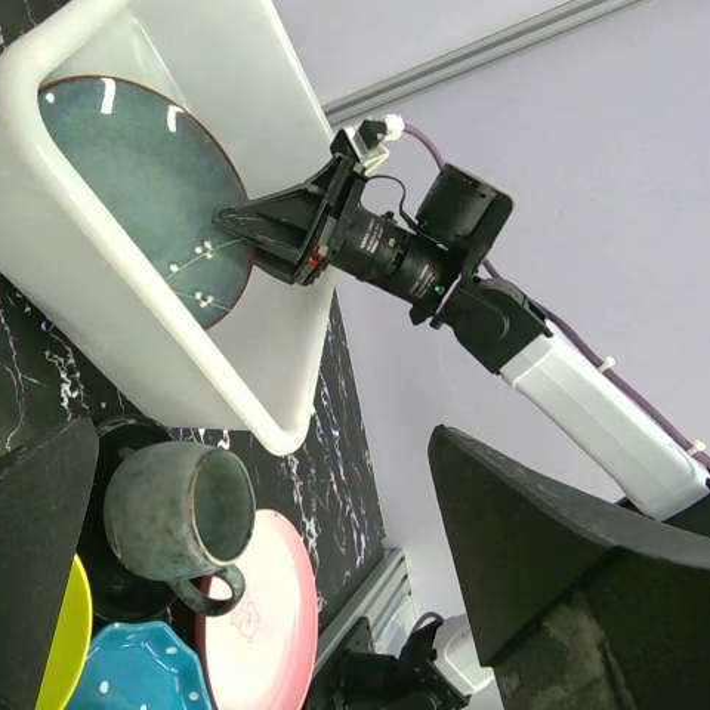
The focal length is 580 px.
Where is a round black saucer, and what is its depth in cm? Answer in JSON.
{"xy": [124, 595], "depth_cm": 40.0}
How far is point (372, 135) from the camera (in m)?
0.51
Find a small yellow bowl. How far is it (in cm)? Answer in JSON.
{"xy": [74, 621], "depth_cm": 32.2}
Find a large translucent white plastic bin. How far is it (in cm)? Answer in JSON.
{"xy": [219, 55], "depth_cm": 57.0}
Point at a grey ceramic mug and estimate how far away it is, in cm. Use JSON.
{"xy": [179, 499], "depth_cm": 36.4}
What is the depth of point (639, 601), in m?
0.07
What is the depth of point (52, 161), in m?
0.27
